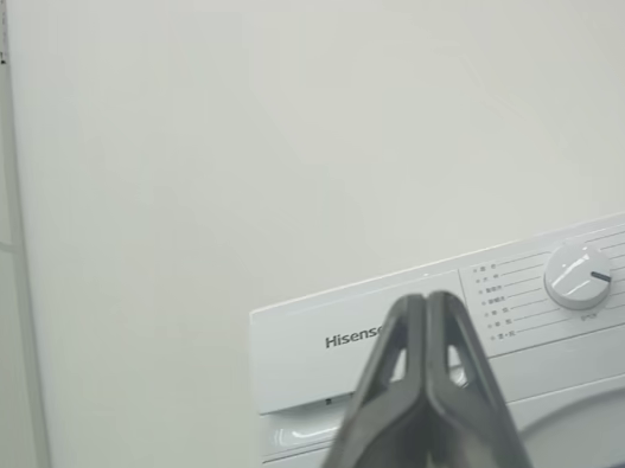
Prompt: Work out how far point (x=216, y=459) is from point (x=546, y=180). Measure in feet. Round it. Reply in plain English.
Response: approx 3 ft

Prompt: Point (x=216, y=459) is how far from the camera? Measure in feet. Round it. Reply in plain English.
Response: Estimated at 4 ft.

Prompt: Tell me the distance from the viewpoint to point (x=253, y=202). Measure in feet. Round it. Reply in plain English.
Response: About 4 ft from the camera.

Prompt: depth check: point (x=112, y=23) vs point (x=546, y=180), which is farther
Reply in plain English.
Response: That would be point (x=112, y=23).

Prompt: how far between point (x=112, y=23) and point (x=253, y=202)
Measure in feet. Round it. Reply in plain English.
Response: Best guess: 2 ft.

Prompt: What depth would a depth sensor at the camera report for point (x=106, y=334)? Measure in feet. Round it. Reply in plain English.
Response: Approximately 4 ft.

